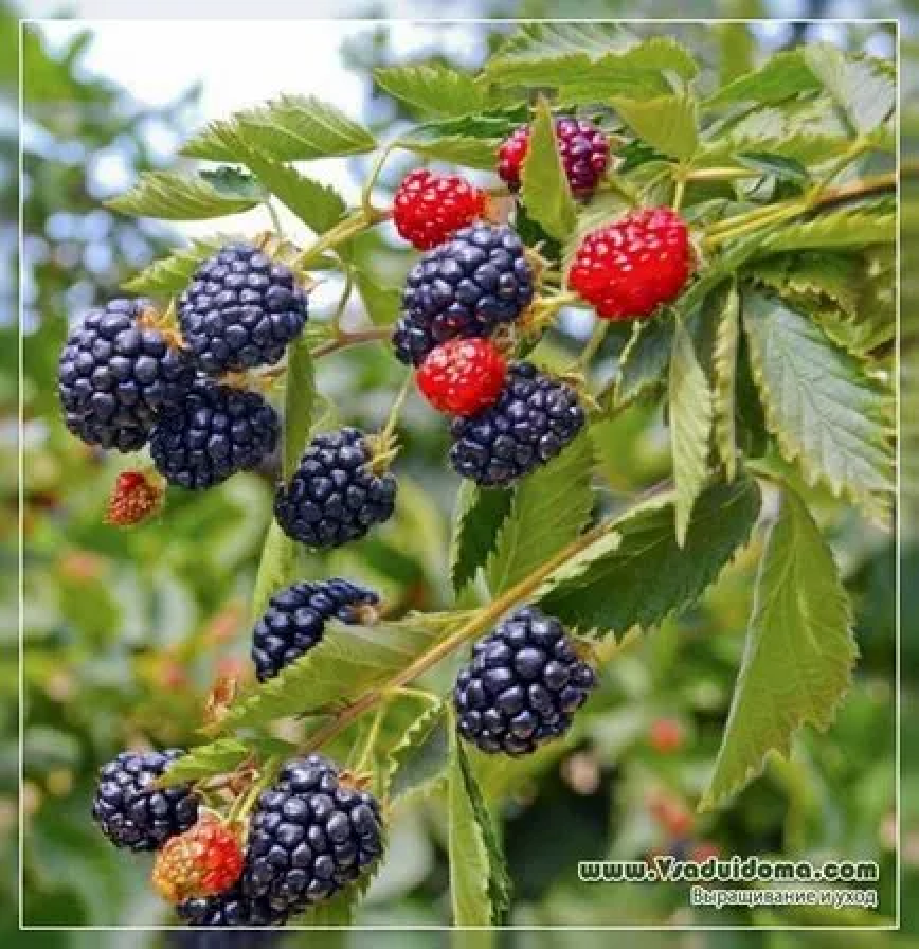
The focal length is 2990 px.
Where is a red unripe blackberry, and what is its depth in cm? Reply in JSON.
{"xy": [634, 263], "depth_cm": 48.5}
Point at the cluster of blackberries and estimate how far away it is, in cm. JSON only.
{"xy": [250, 856], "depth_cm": 51.7}
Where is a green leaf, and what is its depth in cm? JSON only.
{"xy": [786, 651], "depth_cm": 53.6}
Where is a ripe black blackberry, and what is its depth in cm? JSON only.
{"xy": [310, 837], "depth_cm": 51.1}
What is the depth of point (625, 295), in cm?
49.0
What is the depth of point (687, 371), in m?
0.488
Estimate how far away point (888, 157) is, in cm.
53.9
